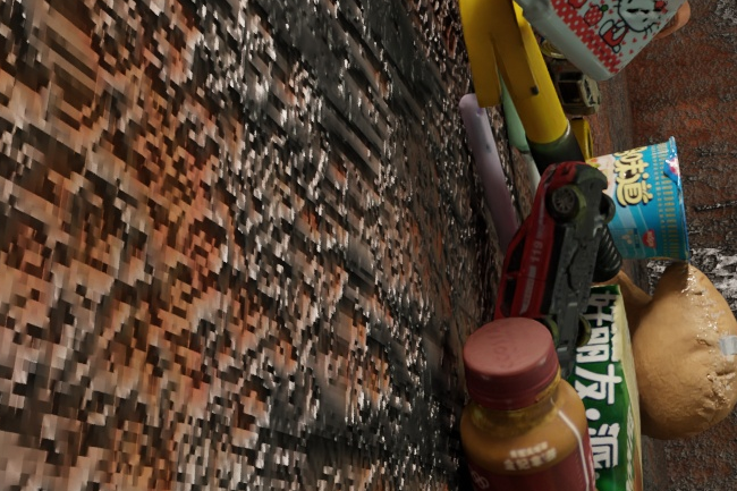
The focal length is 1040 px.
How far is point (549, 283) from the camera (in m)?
0.535
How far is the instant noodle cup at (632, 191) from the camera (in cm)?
80.5
